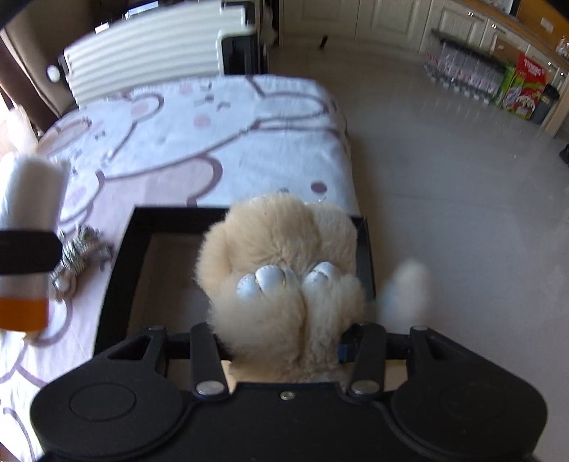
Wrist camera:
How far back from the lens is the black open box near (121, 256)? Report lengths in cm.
Close to 18.0 cm.
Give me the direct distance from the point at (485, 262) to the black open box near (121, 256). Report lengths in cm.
~62.6 cm
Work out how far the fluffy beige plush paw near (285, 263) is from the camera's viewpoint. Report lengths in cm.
Roughly 10.7 cm from the viewpoint.
